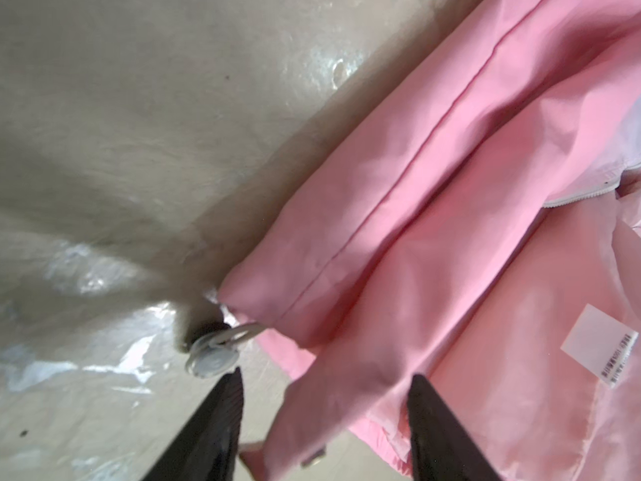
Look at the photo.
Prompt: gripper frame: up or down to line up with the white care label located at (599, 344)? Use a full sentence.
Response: In the end effector's frame, the vertical direction toward the white care label located at (599, 344) is down.

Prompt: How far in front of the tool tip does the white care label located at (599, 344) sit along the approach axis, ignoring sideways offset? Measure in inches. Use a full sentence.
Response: The along-axis distance from the fingertips to the white care label located at (599, 344) works out to 2.9 inches.

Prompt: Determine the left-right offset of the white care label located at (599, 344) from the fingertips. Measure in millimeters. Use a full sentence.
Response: Centering the tool tip on the white care label located at (599, 344) calls for a sideways translation of 159 millimeters right.

